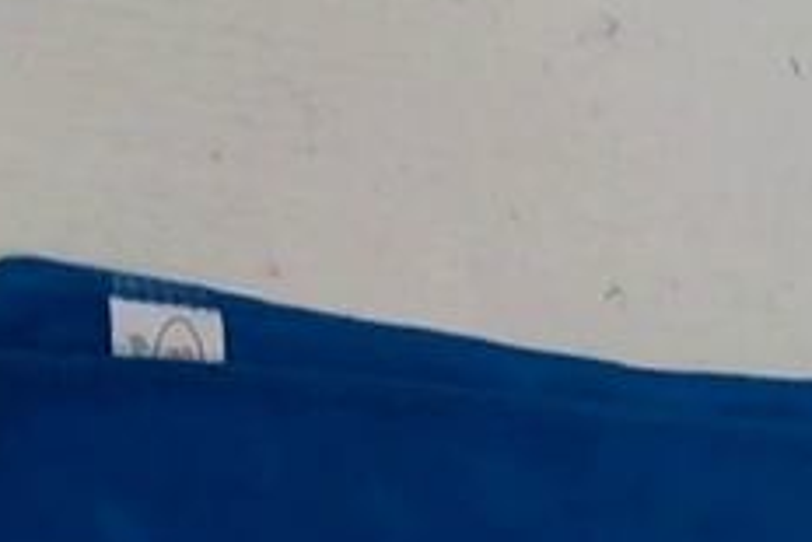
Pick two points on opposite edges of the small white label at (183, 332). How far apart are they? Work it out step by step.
Physical span ≈ 2.3 cm
Edge pixels: (114, 327), (222, 336)
Span in the image = √((222 - 114)² + (336 - 327)²) = 108 px
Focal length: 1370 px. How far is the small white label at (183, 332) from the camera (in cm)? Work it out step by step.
Distance = focal length × physical span / span in the image = 1370 × 2.3 / 108 = 29.2 cm
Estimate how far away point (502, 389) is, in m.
0.32
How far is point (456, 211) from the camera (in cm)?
32.0
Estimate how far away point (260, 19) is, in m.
0.31
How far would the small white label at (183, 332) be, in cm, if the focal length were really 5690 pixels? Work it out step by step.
Distance = focal length × physical span / span in the image = 5690 × 2.3 / 108 = 121.2 cm
